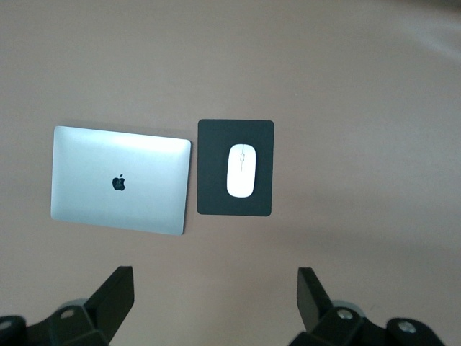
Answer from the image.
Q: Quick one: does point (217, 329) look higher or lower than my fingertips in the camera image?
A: Lower.
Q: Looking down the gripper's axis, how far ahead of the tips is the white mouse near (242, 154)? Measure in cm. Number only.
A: 44
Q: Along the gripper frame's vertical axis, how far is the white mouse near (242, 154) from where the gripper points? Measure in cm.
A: 7 up
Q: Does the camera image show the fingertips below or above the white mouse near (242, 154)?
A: Below.
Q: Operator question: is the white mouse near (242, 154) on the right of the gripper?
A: Yes.
